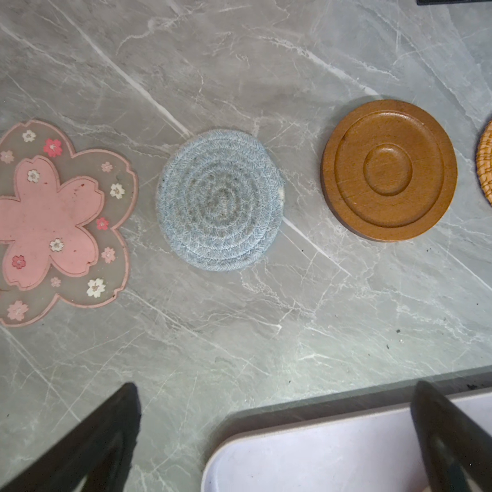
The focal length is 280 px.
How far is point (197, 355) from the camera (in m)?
0.222
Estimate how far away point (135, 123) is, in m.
0.232
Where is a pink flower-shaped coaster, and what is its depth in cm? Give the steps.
Location: (33, 219)
Edges: (20, 123), (64, 300)
Apparent size = √((64 − 20)² + (300 − 123)²) = 182 px
Actual size ≈ 14.2 cm
Distance from the camera = focal length × actual size ÷ apparent size = 280 × 14.2 ÷ 182 = 21.8 cm
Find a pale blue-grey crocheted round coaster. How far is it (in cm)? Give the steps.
Location: (222, 183)
Edges: (220, 129), (220, 270)
Apparent size = 270 − 129 = 141 px
Actual size ≈ 10.8 cm
Distance from the camera = focal length × actual size ÷ apparent size = 280 × 10.8 ÷ 141 = 21.4 cm
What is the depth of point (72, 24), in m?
0.236
